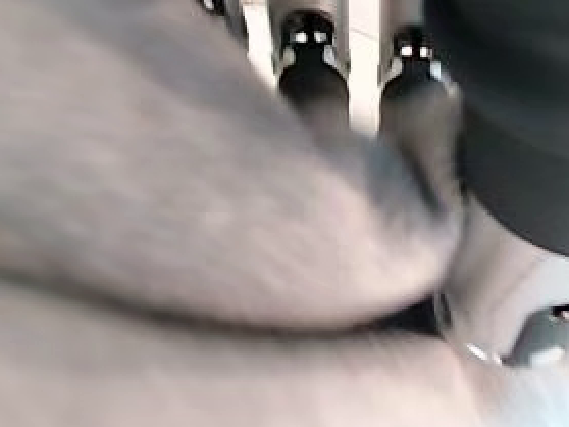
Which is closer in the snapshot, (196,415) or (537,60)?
(537,60)

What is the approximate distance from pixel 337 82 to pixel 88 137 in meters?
0.064

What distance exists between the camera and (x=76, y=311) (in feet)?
0.346

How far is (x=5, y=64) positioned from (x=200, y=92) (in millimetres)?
27

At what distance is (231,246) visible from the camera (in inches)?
3.72

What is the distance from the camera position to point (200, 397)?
114 mm

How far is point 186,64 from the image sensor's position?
10.2 cm

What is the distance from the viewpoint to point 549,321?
9.7cm

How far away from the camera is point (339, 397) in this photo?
12.2 centimetres

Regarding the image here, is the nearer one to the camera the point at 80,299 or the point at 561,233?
the point at 561,233

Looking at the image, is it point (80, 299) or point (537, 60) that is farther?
point (80, 299)

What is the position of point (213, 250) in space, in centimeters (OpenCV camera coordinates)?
(-1.0, 0.5, 9.5)

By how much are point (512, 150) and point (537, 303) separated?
0.035 meters

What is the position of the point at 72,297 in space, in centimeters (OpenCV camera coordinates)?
(-3.1, 1.3, 10.4)

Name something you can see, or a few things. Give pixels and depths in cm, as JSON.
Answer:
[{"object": "cushion", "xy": [117, 221], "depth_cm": 9.7}]

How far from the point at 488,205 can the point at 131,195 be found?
51mm

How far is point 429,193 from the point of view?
8.2cm

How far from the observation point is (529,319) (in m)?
0.093
